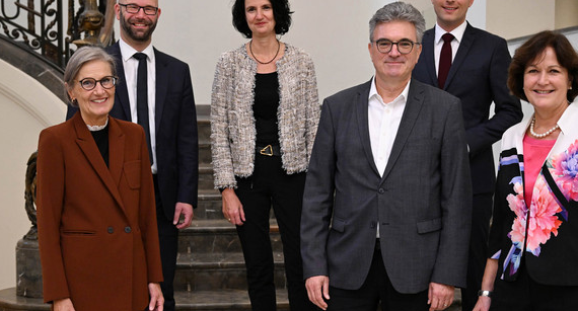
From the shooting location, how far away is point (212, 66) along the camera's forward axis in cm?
776

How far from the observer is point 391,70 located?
236 centimetres

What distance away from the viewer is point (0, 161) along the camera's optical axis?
17.3ft

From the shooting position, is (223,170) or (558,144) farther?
(223,170)

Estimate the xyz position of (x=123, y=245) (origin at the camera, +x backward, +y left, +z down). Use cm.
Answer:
(-240, 55, 30)

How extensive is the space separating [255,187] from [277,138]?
24 cm

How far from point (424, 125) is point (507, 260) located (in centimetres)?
50

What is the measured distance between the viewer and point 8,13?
7729mm

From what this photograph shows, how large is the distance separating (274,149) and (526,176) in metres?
1.18

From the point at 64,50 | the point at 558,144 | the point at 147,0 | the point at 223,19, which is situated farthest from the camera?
the point at 223,19

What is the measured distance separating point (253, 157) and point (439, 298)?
1.09m

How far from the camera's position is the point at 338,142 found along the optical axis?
2.43 metres

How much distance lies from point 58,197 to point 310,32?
5.68 m

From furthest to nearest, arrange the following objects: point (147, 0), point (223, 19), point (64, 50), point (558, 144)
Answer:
point (223, 19) → point (64, 50) → point (147, 0) → point (558, 144)

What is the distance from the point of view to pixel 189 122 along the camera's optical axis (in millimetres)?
3198

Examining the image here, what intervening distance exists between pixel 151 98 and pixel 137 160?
68cm

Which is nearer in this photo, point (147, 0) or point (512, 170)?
point (512, 170)

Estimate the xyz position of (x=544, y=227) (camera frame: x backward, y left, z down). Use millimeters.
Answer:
(-2144, -761, 215)

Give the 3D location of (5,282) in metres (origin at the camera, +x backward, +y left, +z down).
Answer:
(-5.40, 2.10, 0.94)

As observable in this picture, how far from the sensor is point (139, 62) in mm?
3120

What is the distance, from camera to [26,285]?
4.16 meters

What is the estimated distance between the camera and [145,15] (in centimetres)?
306

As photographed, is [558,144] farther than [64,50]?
No
